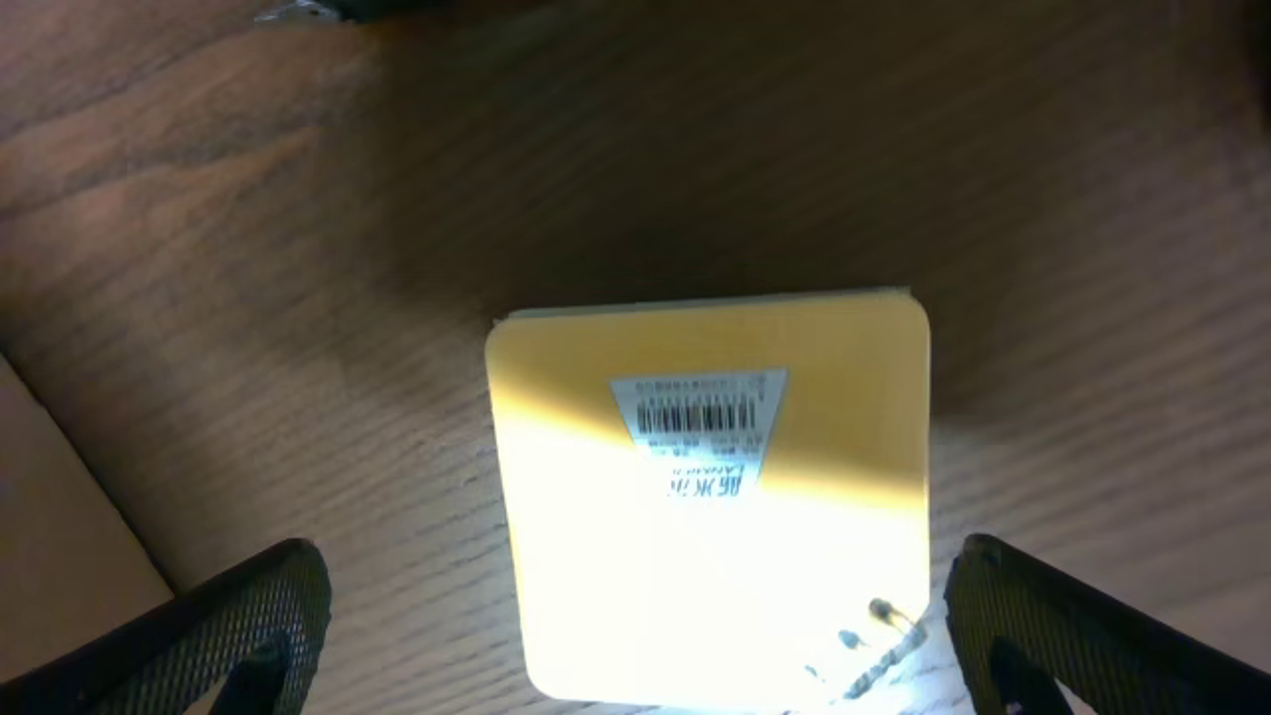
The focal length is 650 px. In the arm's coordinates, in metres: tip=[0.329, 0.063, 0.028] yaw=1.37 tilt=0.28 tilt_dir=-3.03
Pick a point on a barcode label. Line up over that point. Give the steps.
Barcode label: pixel (700, 418)
Going straight down, the gripper lands at: (642, 515)
Error right in the picture: about 0.010 m
Error up in the picture: about 0.019 m
Picture right, in the arm's axes = (cos(yaw), sin(yaw)) = (cos(1.37), sin(1.37)) = (0.199, 0.980)
Picture up, in the arm's axes = (-sin(yaw), cos(yaw)) = (-0.980, 0.199)
Move = error right * picture right + error up * picture up = 0.010 * (0.199, 0.980) + 0.019 * (-0.980, 0.199) = (-0.017, 0.014) m
Target = tip + move = (0.329, 0.063) + (-0.017, 0.014) = (0.312, 0.077) m
Distance to move = sqrt((-0.017)^2 + 0.014^2) = 0.022 m
Lined up before moving (within 0.02 m)? 0.022 >= 0.02, so no
